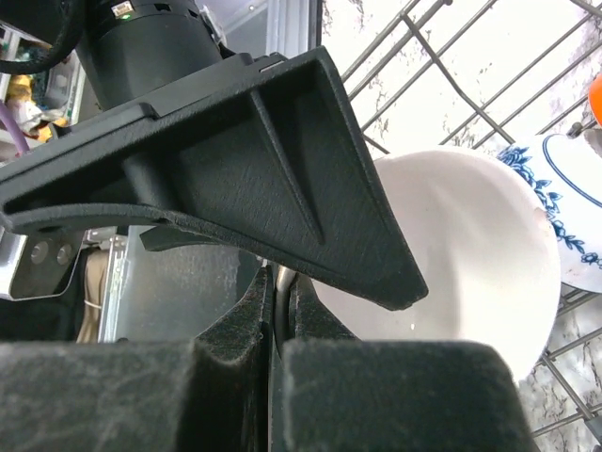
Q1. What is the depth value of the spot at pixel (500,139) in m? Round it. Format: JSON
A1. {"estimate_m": 0.36}

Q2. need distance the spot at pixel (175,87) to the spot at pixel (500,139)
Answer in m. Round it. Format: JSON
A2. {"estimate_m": 0.34}

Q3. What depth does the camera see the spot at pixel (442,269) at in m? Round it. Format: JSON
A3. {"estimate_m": 0.18}

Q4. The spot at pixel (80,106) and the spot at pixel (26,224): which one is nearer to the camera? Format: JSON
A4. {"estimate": "spot at pixel (26,224)"}

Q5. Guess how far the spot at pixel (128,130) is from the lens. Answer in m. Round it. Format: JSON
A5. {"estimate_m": 0.10}

